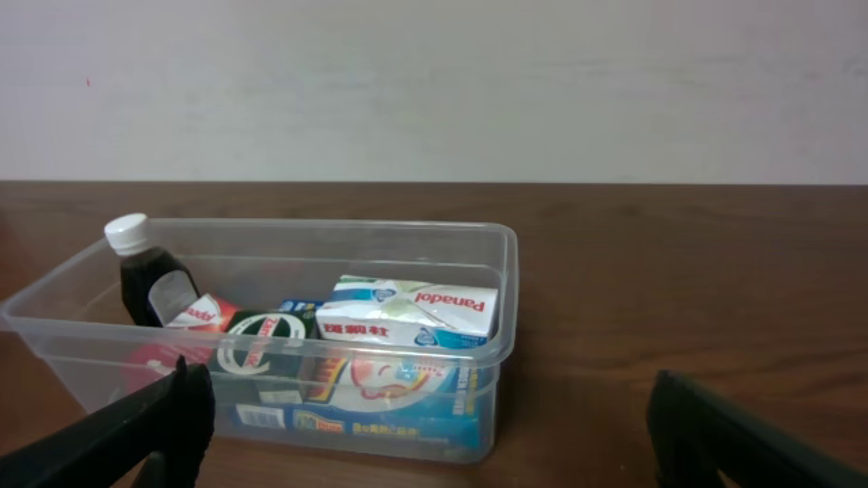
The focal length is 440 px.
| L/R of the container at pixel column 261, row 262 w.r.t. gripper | left |
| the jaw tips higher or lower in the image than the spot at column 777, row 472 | higher |
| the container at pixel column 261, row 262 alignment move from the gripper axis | 14.0 cm to the left; 9.3 cm down |
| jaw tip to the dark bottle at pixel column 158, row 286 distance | 32.0 cm |
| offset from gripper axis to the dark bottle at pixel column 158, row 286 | 21.1 cm to the left; 10.0 cm down |
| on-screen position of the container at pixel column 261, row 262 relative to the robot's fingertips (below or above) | above |
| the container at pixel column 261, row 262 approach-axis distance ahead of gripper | 24.8 cm |
